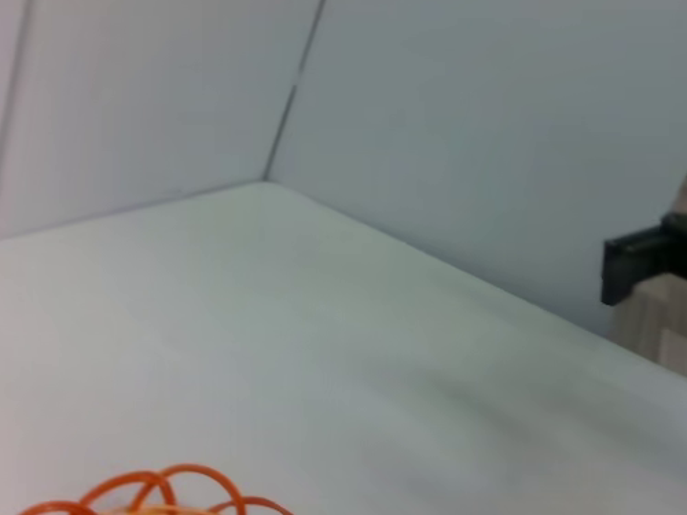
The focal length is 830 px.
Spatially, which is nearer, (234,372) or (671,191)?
(234,372)

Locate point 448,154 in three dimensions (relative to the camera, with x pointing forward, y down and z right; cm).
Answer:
(83.8, -10.3, 10.5)

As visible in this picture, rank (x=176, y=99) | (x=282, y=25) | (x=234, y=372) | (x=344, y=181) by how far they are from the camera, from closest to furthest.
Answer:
(x=234, y=372) < (x=176, y=99) < (x=282, y=25) < (x=344, y=181)

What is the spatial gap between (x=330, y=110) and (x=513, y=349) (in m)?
0.319

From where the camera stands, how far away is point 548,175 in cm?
81.6

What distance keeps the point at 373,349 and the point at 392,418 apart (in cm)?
8.7

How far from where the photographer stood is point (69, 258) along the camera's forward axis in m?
0.574

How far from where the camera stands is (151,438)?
425 mm

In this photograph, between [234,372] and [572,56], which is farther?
[572,56]

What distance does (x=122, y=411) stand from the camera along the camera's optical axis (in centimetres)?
43.8

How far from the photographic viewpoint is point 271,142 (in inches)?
34.14

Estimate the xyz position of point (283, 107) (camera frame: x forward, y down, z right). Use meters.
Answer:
(0.858, -0.153, -0.061)

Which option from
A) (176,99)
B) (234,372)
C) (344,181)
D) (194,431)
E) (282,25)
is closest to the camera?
(194,431)

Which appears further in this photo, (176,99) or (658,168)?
(658,168)

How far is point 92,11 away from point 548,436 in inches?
16.43

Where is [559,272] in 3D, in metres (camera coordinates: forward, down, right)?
(0.838, 0.015, 0.216)

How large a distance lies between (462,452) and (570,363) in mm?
239

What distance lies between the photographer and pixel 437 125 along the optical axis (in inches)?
32.84

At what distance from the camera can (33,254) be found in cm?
56.0

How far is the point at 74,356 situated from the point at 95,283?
9.5 centimetres

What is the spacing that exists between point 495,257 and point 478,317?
126 millimetres

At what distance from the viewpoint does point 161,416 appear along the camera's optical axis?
1.458 feet

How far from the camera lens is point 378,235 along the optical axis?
86.0cm
